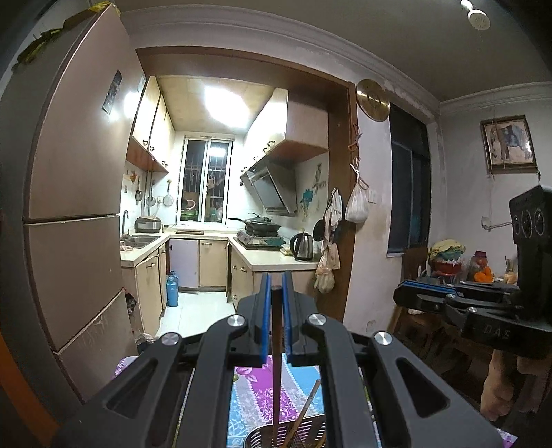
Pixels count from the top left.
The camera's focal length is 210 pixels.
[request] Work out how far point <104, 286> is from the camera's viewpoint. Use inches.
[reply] 23 in
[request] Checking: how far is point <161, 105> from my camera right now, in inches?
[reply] 67 in
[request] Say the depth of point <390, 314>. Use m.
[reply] 1.52 m
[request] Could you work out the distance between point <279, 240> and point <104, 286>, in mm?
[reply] 1571 mm
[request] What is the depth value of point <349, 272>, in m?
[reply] 1.29 m
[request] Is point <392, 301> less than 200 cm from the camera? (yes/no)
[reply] yes
